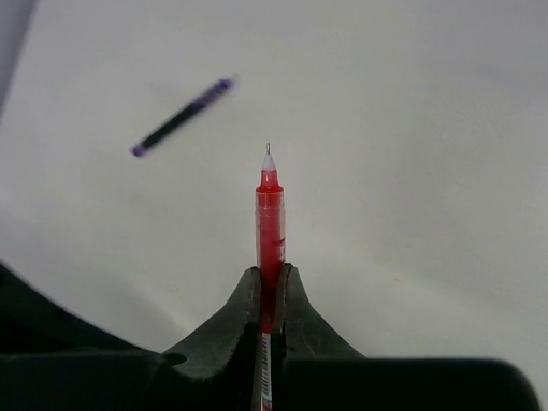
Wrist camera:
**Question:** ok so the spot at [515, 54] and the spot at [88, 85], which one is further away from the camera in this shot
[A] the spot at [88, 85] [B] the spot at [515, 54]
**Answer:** [A] the spot at [88, 85]

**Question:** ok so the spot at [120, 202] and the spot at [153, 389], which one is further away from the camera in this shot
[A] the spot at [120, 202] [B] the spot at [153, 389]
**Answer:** [A] the spot at [120, 202]

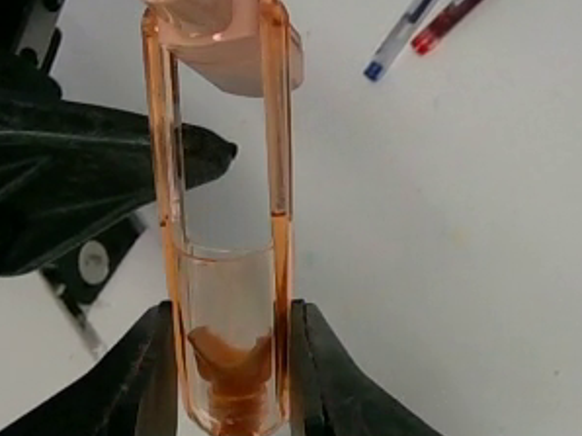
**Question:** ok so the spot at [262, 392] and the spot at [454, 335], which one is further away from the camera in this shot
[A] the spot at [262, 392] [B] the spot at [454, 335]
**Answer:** [B] the spot at [454, 335]

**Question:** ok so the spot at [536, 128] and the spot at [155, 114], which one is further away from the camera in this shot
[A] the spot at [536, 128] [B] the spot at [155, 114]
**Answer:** [A] the spot at [536, 128]

